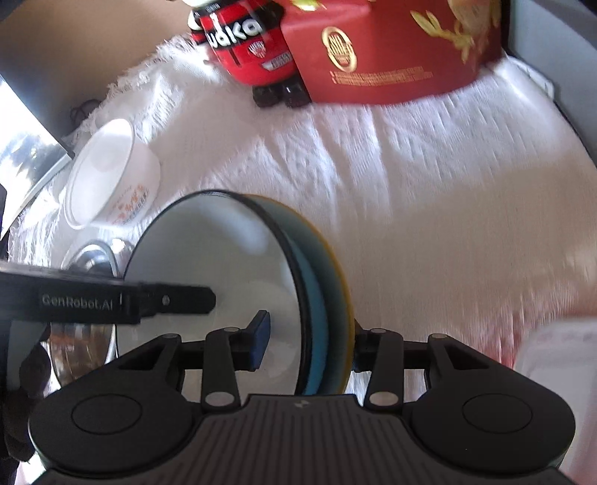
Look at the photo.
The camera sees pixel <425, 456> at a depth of 3.8 cm.
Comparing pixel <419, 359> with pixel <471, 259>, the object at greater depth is pixel <471, 259>.
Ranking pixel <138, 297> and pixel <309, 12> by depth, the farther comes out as pixel <309, 12>.
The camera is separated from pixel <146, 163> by 27.6 cm.
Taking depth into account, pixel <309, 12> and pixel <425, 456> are 27.3 cm apart.
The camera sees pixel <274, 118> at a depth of 28.9 cm.
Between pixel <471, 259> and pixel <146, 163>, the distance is 33.5 cm.
